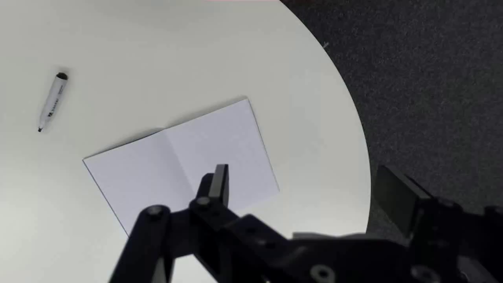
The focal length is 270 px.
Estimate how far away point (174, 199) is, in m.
0.581
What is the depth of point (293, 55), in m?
0.522
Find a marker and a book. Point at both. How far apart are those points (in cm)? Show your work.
Marker: pixel (53, 101), depth: about 48.3 cm
Book: pixel (173, 157), depth: about 55.2 cm
Difference across the image: about 22.1 cm
Depth difference = 55.2 - 48.3 = 6.9 cm
Straight-line distance = sqrt(difference across the image^2 + depth difference^2) = sqrt(22.1^2 + 6.9^2) = 23.2 cm
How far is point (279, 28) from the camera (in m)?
0.504
